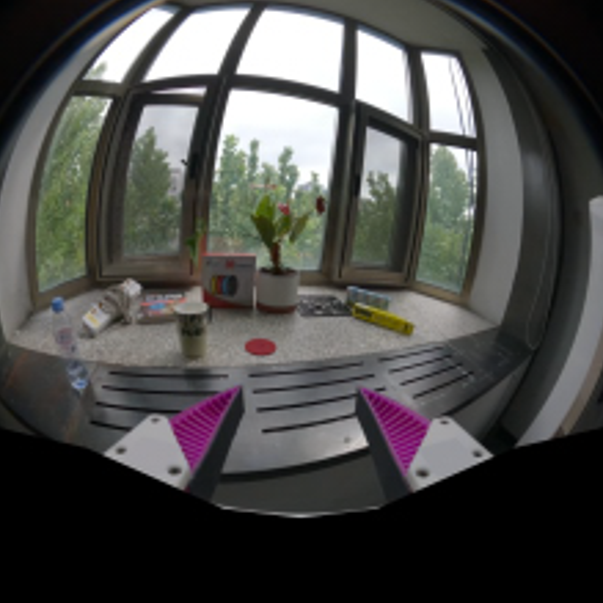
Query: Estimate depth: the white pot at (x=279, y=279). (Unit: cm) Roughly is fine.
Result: 88 centimeters
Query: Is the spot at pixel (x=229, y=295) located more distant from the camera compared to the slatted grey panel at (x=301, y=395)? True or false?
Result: true
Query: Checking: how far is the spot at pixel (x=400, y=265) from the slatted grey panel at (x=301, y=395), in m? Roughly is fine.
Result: 1.25 meters
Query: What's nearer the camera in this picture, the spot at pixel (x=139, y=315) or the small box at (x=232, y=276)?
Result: the spot at pixel (x=139, y=315)
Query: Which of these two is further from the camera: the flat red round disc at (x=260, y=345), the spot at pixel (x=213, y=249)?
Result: the spot at pixel (x=213, y=249)
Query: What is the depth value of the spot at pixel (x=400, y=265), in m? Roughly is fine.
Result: 1.48 meters
